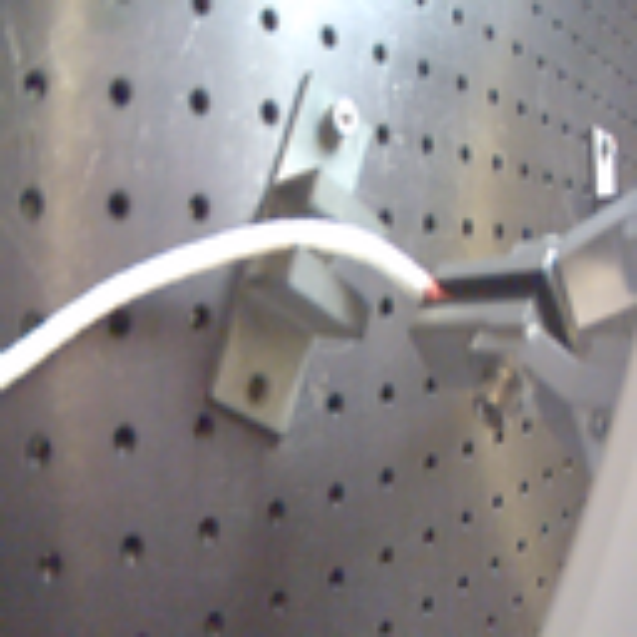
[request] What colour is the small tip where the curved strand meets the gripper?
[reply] Red
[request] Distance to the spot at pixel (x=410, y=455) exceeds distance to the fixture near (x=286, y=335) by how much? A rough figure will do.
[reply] 40 millimeters
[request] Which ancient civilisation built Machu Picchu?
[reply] The Inca
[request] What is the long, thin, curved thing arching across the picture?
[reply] A cable
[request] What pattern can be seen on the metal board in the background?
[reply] It has a regular grid of small dark round holes.
